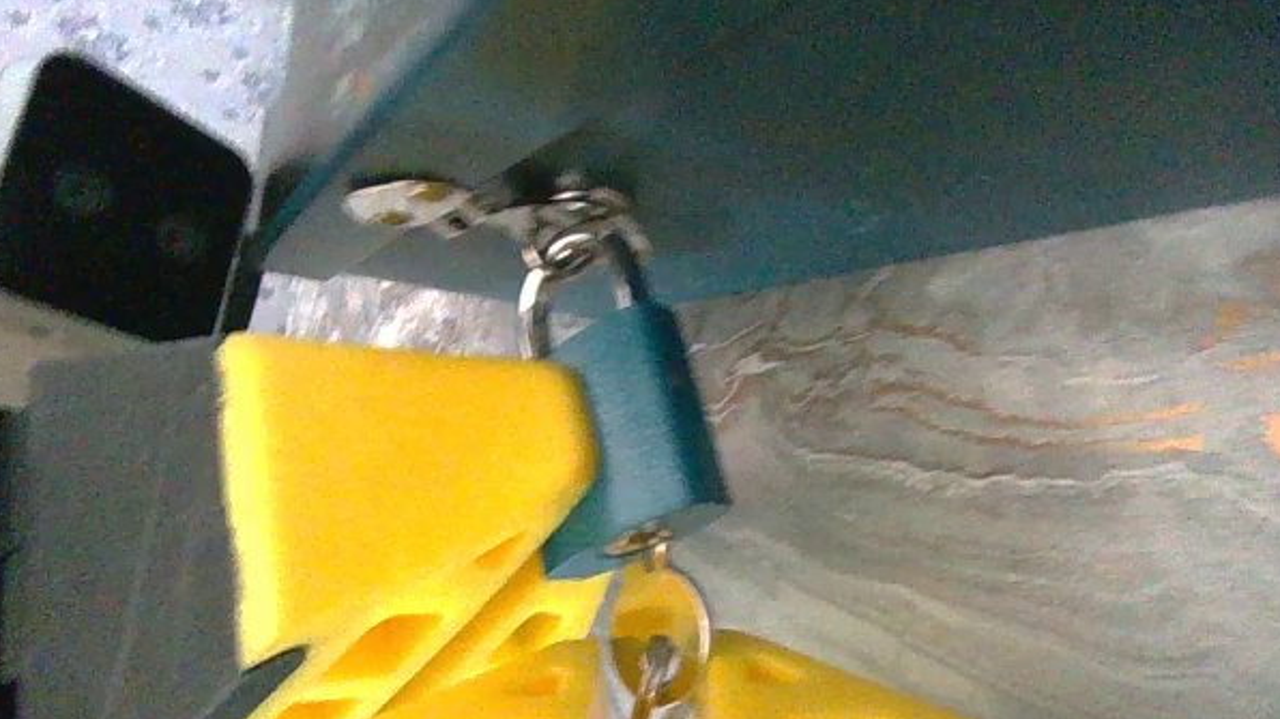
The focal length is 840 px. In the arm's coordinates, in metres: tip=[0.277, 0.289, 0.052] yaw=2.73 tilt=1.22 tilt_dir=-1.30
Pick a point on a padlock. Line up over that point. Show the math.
Padlock: at (660, 488)
Going straight down, the gripper lands at: (650, 678)
Offset right in the picture ≈ 0.014 m
Offset up in the picture ≈ 0.018 m
Picture right, in the arm's axes = (cos(yaw), sin(yaw)) = (cos(2.73), sin(2.73)) = (-0.916, 0.400)
Picture up, in the arm's axes = (-sin(yaw), cos(yaw)) = (-0.400, -0.916)
Move = offset right × picture right + offset up × picture up = 0.014 × (-0.916, 0.400) + 0.018 × (-0.400, -0.916) = (-0.020, -0.011) m
New position = tip + move = (0.277, 0.289) + (-0.020, -0.011) = (0.257, 0.278) m
Distance to move = √((-0.020)² + (-0.011)²) = 0.023 m
Lined up before moving (within 0.02 m)? 0.023 ≥ 0.02, so no
